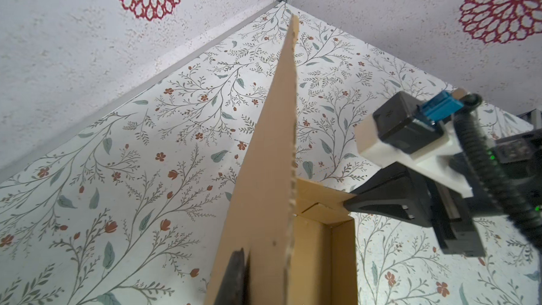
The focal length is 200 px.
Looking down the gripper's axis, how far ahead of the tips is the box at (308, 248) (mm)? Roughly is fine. 134 millimeters
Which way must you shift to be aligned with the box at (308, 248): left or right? right
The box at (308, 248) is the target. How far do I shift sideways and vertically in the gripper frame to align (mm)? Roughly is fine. right by 82 millimeters, down by 167 millimeters
